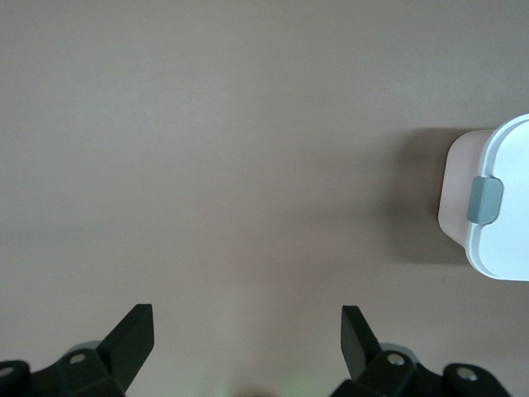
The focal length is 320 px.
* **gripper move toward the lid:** 33 centimetres to the right, 3 centimetres up and 28 centimetres forward.
